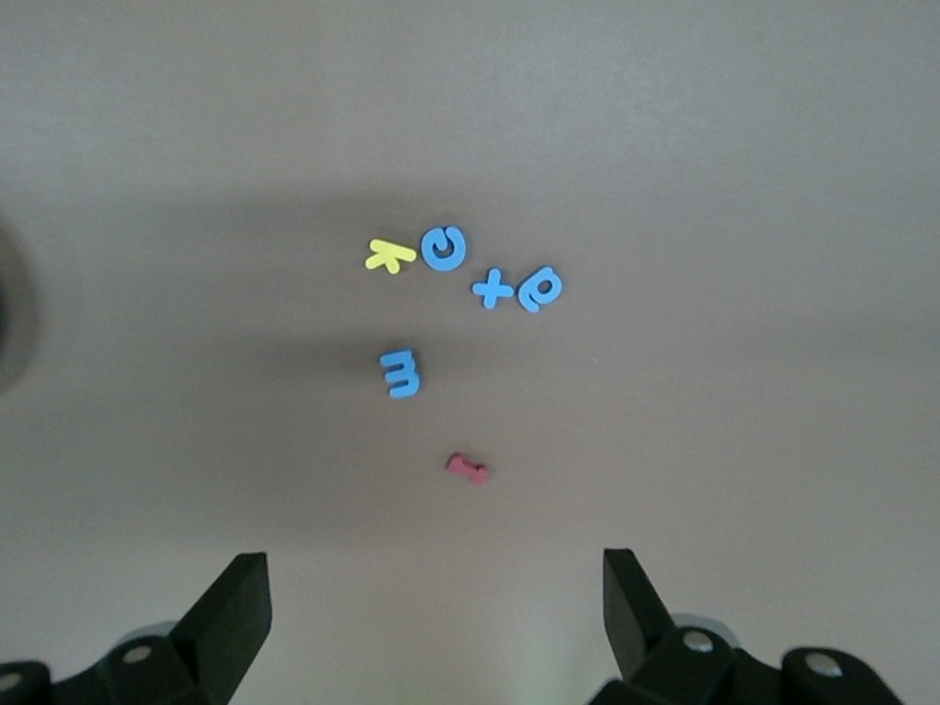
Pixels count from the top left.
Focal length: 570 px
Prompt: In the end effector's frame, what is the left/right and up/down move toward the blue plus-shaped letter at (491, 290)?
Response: 2.7 cm to the right and 7.7 cm up

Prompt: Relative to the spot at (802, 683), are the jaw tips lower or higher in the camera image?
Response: higher

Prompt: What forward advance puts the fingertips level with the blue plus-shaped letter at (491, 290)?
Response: 26.5 cm

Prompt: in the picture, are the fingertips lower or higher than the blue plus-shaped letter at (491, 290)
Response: lower

